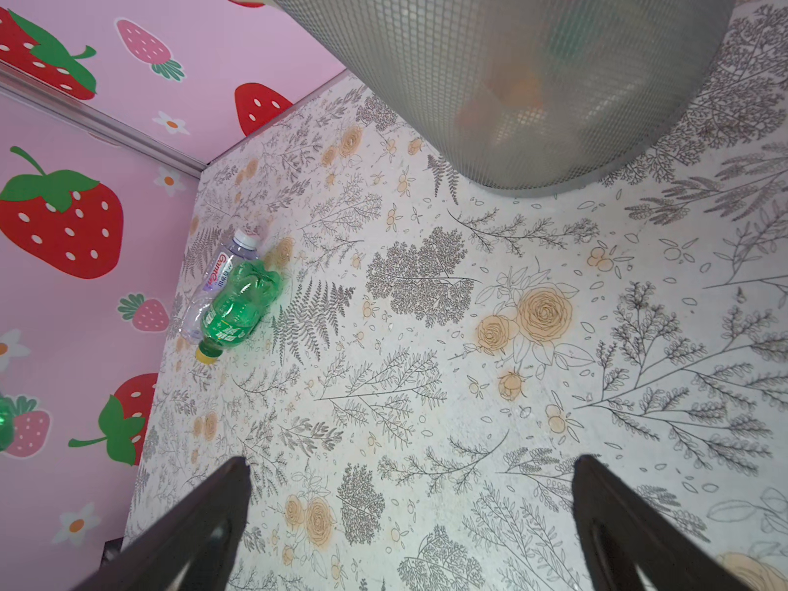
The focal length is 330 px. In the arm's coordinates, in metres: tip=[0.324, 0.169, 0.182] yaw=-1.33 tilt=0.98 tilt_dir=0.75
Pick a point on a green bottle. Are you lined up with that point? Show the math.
Green bottle: at (234, 314)
Going straight down, the gripper lands at: (554, 440)
Offset right in the image ≈ -0.363 m
Offset up in the image ≈ 0.130 m
Image right, in the arm's axes = (cos(yaw), sin(yaw)) = (cos(-1.33), sin(-1.33)) = (0.238, -0.971)
Image up, in the arm's axes = (-sin(yaw), cos(yaw)) = (0.971, 0.238)
Move = offset right · image right + offset up · image up = -0.363 · (0.238, -0.971) + 0.130 · (0.971, 0.238) = (0.040, 0.383) m
New position = tip + move = (0.324, 0.169) + (0.040, 0.383) = (0.364, 0.552) m
Length of the move = √(0.040² + 0.383²) = 0.385 m
Lined up (within 0.02 m)? 0.385 ≥ 0.02, so no
